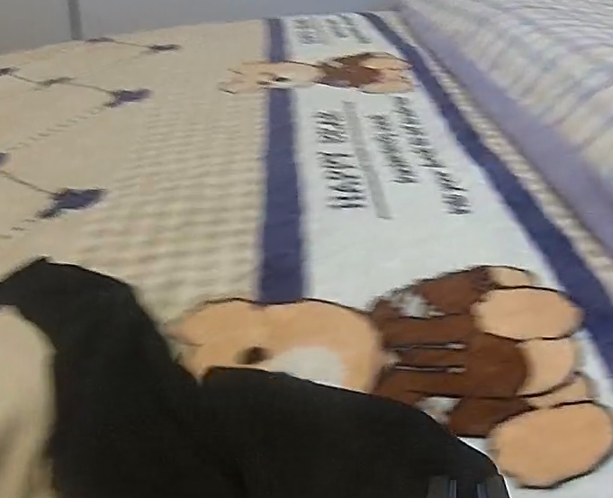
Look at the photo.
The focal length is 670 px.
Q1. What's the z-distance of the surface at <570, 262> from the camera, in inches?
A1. 15.9 in

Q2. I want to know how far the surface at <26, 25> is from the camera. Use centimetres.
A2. 163.1 cm

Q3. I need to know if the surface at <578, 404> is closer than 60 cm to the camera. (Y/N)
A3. Y

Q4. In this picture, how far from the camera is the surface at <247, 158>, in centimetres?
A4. 61.3 cm

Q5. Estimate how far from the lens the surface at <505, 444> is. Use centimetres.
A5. 27.9 cm

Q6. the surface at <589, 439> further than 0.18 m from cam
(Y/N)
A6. Y

